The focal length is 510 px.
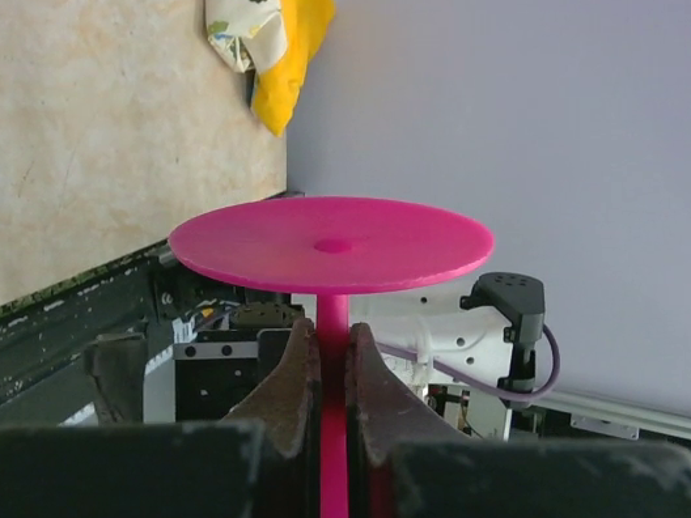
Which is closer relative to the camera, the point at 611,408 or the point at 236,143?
the point at 236,143

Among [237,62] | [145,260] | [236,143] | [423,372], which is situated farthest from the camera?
[236,143]

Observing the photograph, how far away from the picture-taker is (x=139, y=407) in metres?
0.24

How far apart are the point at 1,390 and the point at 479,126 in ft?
2.27

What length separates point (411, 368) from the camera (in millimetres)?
424

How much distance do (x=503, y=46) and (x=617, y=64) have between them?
155 millimetres

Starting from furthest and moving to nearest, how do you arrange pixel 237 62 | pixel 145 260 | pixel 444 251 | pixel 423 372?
pixel 237 62, pixel 145 260, pixel 423 372, pixel 444 251

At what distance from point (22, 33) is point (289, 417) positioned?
0.43 metres

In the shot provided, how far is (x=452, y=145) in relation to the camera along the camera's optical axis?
80.9 cm

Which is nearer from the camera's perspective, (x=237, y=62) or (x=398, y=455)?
(x=398, y=455)

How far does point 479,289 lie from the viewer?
0.50m

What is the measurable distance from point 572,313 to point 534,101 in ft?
1.11

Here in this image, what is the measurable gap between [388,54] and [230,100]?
0.915 feet

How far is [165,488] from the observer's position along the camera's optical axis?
0.104 feet

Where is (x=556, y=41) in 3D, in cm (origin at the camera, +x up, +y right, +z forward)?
(30.5, 29.6, 72.1)

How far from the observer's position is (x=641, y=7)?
2.225ft

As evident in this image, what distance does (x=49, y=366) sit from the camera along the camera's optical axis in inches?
17.57

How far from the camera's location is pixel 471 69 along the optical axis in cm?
76.8

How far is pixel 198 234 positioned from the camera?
118mm

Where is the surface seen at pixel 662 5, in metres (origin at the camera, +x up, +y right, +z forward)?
(0.330, 0.413, 0.671)

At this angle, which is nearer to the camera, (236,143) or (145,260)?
(145,260)

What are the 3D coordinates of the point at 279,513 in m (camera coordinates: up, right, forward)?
(-0.025, -0.007, 0.050)

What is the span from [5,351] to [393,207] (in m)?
0.40
